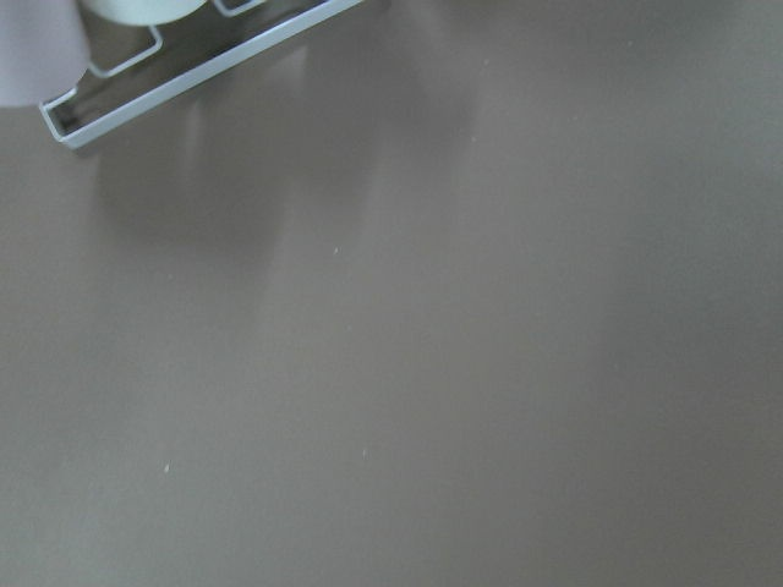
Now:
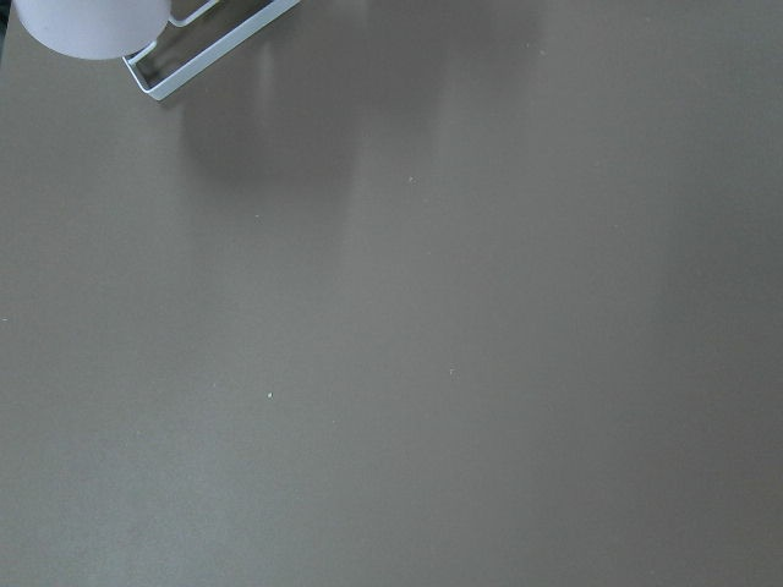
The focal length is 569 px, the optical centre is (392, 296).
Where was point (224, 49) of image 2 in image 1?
[149, 104]
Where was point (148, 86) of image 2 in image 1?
[64, 132]
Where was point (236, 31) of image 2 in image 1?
[164, 87]
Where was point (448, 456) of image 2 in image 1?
[349, 544]
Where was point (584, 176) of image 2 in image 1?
[502, 263]
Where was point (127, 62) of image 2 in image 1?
[43, 108]
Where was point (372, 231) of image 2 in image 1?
[288, 302]
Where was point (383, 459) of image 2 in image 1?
[281, 544]
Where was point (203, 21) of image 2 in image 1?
[131, 74]
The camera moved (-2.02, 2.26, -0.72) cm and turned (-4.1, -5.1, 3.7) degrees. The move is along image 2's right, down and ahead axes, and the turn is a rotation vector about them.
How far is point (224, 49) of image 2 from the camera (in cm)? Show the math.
Same point in image 1: (149, 104)
Lens distortion: small
Without the rotation = (149, 104) rotated by (4.1, 5.1, -3.7) degrees = (189, 80)
Disparity in x = 189 - 224 = -35 px
Pixels from centre = 189 - 392 = -203 px
Depth = (focal length * move right - pixels from centre * move ahead) / disparity = (569 * (-2.02) - (-203) * (-0.72)) / (-35) = (-1149.38 - 146.16) / (-35) = -1295.54 / (-35) = 37.0 cm
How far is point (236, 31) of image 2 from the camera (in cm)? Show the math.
Same point in image 1: (164, 87)
Lens distortion: small
Without the rotation = (164, 87) rotated by (4.1, 5.1, -3.7) degrees = (201, 61)
Disparity in x = 201 - 236 = -35 px
Pixels from centre = 201 - 392 = -191 px
Depth = (focal length * move right - pixels from centre * move ahead) / disparity = (569 * (-2.02) - (-191) * (-0.72)) / (-35) = (-1149.38 - 137.52) / (-35) = -1286.9 / (-35) = 36.8 cm
